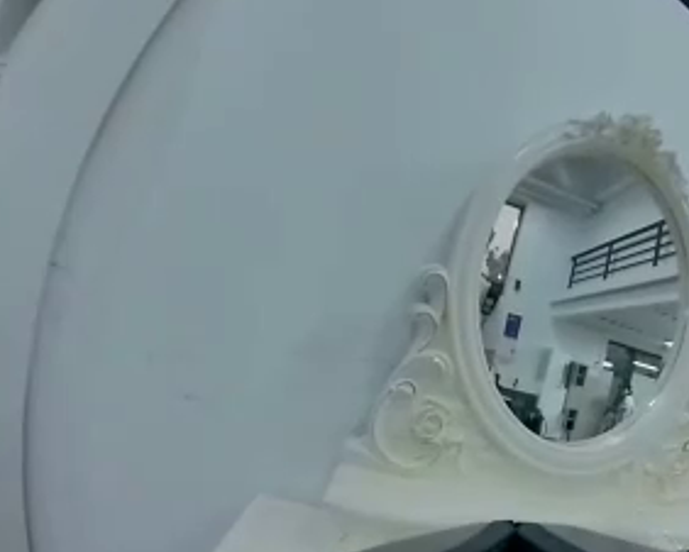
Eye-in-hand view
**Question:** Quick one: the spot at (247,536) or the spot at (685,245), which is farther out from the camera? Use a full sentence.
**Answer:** Of the pair the spot at (685,245) and the spot at (247,536), the one farther out is the spot at (685,245).

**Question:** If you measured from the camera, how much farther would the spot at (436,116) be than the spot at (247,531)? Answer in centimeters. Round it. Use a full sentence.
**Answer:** The spot at (436,116) sits deeper in the scene than the spot at (247,531), by 18 cm.

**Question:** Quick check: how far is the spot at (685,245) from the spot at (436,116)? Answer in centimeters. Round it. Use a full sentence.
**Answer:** As the crow flies, the spot at (685,245) to the spot at (436,116) is 56 cm.

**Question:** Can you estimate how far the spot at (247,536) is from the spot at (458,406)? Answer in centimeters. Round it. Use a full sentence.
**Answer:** The estimated distance from the spot at (247,536) to the spot at (458,406) is 35 cm.

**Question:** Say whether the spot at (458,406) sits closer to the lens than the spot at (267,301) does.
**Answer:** yes

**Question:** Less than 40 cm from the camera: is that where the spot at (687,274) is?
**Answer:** no

